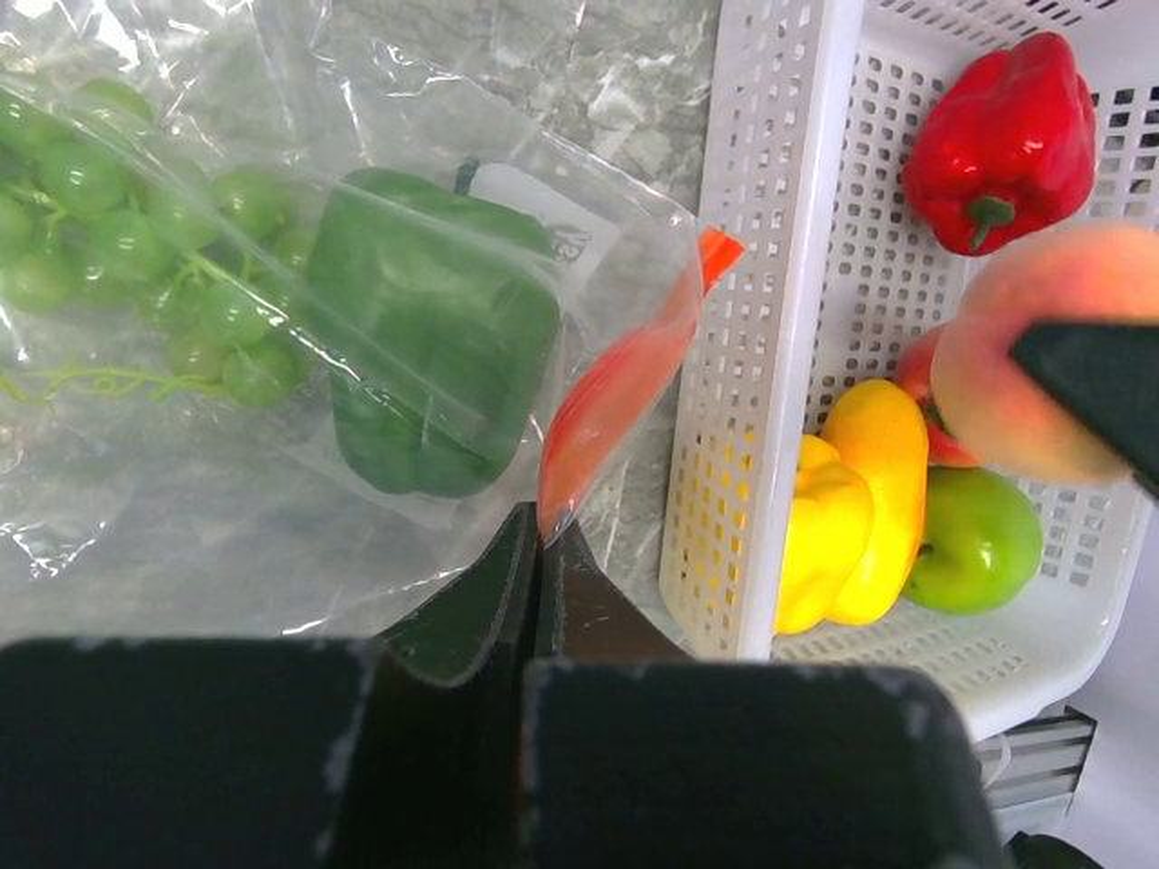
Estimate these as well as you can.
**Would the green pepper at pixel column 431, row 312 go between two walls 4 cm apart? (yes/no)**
No.

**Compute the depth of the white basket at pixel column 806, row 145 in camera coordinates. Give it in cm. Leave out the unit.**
20.0

